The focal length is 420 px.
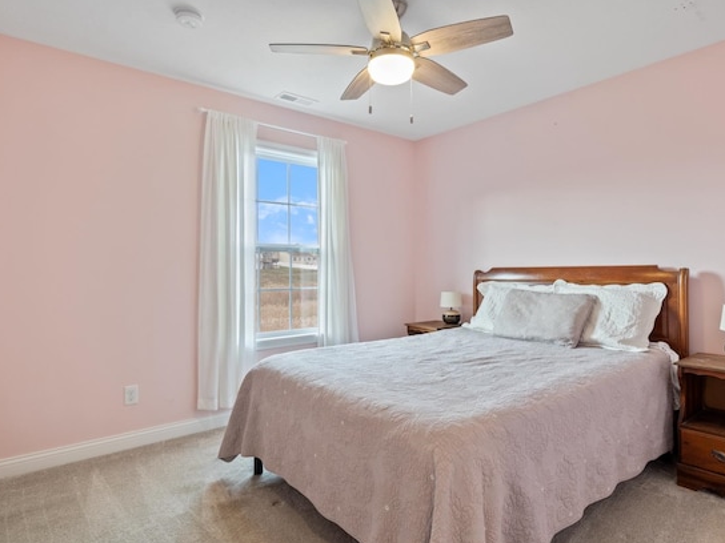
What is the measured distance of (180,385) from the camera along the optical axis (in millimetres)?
3219

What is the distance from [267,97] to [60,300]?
2.09 metres

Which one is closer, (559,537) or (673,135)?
(559,537)

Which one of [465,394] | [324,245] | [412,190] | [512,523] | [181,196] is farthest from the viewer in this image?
[412,190]

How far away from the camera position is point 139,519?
211 cm

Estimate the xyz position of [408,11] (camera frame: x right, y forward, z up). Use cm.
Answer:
(25, 224, 140)

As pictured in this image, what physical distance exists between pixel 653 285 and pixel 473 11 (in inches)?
80.6

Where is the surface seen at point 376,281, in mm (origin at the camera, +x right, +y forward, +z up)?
(152, 4328, -102)

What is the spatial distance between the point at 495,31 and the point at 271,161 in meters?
2.34

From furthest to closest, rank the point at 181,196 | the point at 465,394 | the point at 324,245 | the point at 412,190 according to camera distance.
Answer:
the point at 412,190 → the point at 324,245 → the point at 181,196 → the point at 465,394

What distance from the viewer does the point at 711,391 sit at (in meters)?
2.52

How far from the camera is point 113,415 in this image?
2956 mm

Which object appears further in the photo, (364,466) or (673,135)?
(673,135)

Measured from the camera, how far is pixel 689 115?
2.62m

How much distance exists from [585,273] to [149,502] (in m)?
3.14

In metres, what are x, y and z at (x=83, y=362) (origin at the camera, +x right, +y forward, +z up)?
(-1.80, 2.85, -0.59)

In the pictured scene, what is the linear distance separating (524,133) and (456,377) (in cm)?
252

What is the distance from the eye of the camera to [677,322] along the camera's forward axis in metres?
2.59

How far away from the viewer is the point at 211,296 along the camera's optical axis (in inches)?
129

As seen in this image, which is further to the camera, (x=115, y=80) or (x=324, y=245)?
(x=324, y=245)

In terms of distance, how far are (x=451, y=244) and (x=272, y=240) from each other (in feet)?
5.86

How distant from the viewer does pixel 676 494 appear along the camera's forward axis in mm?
2158

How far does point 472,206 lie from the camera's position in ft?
13.3
